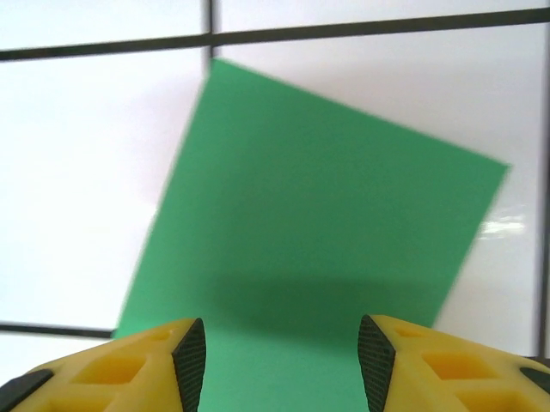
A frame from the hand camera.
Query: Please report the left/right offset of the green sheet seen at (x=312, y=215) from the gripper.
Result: Right 1.0 centimetres
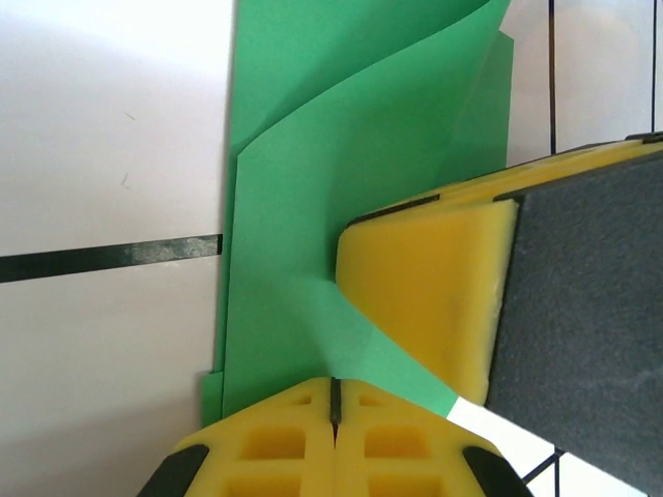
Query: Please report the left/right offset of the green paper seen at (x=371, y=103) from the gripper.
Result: Right 0.8 centimetres
